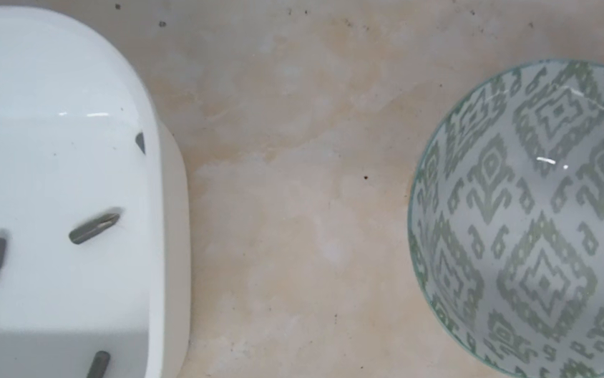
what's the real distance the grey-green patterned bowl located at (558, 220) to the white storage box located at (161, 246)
17.8 centimeters.

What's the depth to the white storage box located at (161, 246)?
18.7 centimeters.

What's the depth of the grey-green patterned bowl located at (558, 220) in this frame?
21.8 centimeters.

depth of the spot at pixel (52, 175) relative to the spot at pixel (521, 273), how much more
4.4 centimeters.

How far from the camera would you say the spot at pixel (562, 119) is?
20.6 centimeters.

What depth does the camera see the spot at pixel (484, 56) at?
24.4 centimeters.

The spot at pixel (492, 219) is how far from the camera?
22.3 centimeters.

